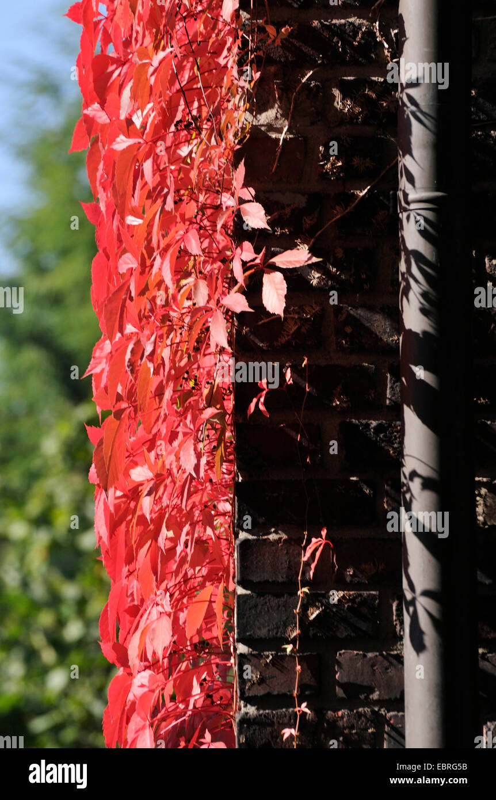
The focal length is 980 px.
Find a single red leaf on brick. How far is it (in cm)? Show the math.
Pixel: (293, 258)
Edges: (267, 262), (321, 258)
Span in the image = sqrt((321 - 267)^2 + (262 - 258)^2) = 54 px
Physical span: about 6.9 cm
Depth = focal length * physical span / span in the image = 980 * 6.9 / 54 = 125.2 cm
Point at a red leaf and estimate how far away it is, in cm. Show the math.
Pixel: (114, 447)
Edges: (112, 486), (114, 418)
Span in the image = sqrt((114 - 112)^2 + (486 - 418)^2) = 68 px
Physical span: about 9.2 cm
Depth = focal length * physical span / span in the image = 980 * 9.2 / 68 = 132.6 cm
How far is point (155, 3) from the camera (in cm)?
134.1
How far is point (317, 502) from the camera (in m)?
1.331
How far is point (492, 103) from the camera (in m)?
1.347
